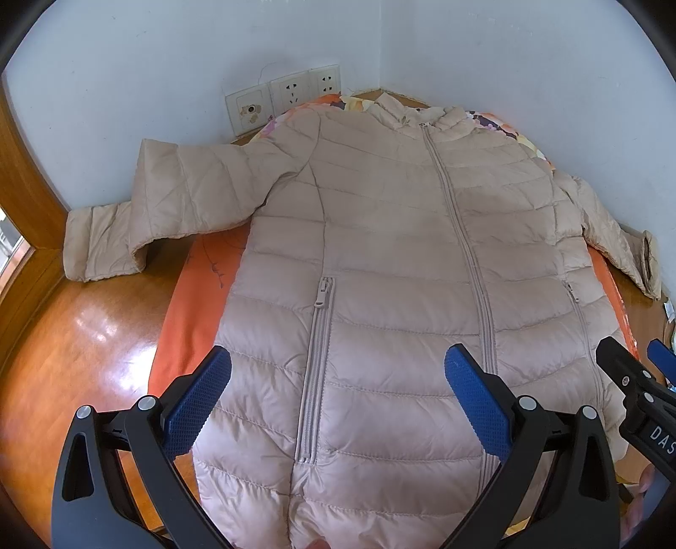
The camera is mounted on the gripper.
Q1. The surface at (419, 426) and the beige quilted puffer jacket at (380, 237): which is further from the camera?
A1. beige quilted puffer jacket at (380, 237)

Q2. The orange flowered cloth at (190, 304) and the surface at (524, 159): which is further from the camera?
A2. surface at (524, 159)

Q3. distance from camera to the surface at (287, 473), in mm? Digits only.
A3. 131

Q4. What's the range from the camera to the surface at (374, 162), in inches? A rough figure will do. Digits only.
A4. 11

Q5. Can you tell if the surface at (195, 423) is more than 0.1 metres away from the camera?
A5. No.

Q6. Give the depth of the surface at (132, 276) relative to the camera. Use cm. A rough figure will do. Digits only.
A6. 25

